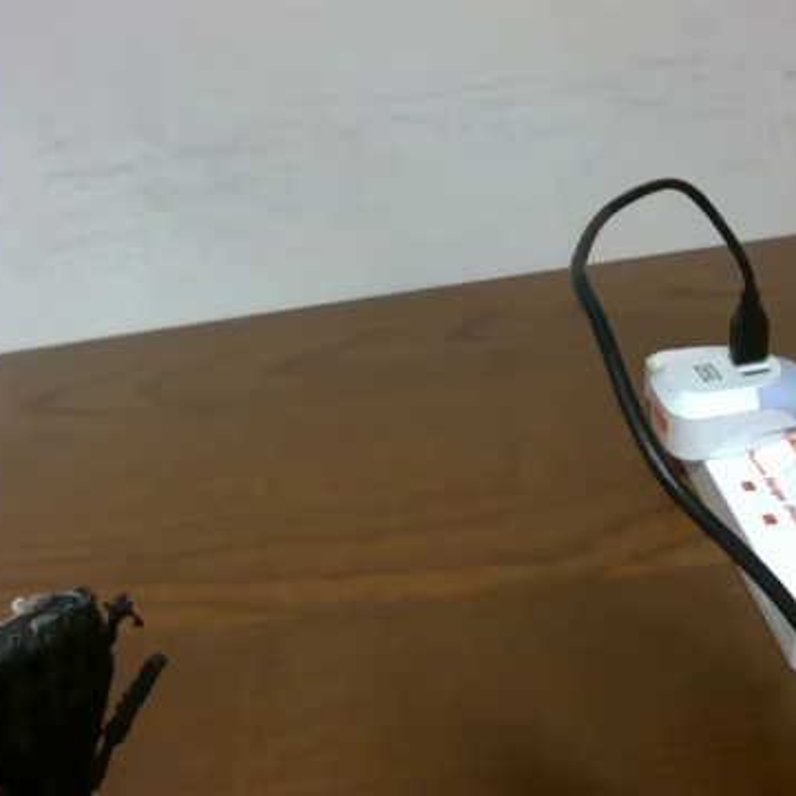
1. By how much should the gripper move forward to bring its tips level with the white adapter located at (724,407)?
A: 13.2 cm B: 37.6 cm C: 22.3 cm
C
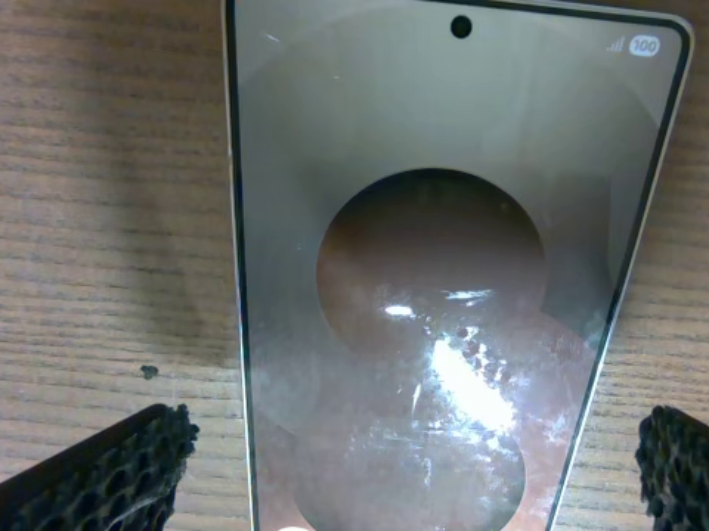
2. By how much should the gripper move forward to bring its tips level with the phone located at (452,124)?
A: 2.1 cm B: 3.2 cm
A
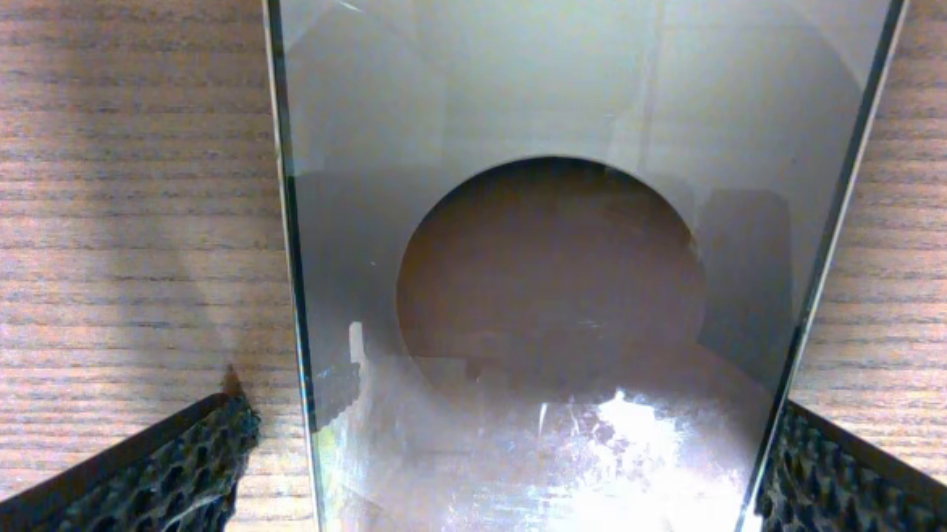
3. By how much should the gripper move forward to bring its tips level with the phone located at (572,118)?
0.6 cm
